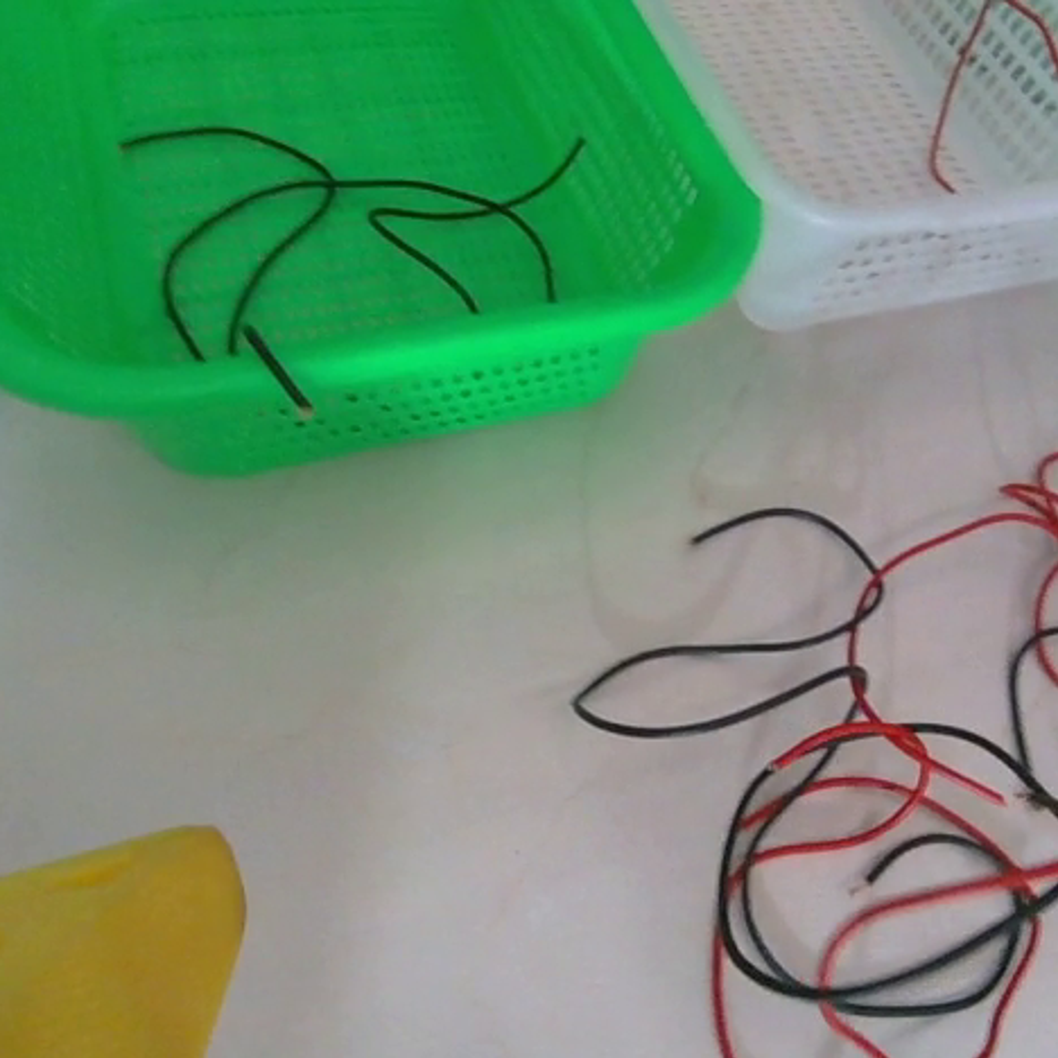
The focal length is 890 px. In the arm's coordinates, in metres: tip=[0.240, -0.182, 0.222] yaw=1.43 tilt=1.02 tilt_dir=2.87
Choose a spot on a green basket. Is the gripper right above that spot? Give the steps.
Green basket: pixel (46, 227)
Where the gripper would land: (515, 1014)
Offset right in the image ≈ -0.185 m
Offset up in the image ≈ 0.235 m
Image right, in the arm's axes = (cos(yaw), sin(yaw)) = (cos(1.43), sin(1.43)) = (0.140, 0.990)
Image up, in the arm's axes = (-sin(yaw), cos(yaw)) = (-0.990, 0.140)
Move = offset right × image right + offset up × image up = -0.185 × (0.140, 0.990) + 0.235 × (-0.990, 0.140) = (-0.259, -0.150) m
Goal = tip + move = (0.240, -0.182) + (-0.259, -0.150) = (-0.019, -0.332) m
Distance to move = √((-0.259)² + (-0.150)²) = 0.299 m
Lined up (within 0.02 m)? 0.299 ≥ 0.02, so no
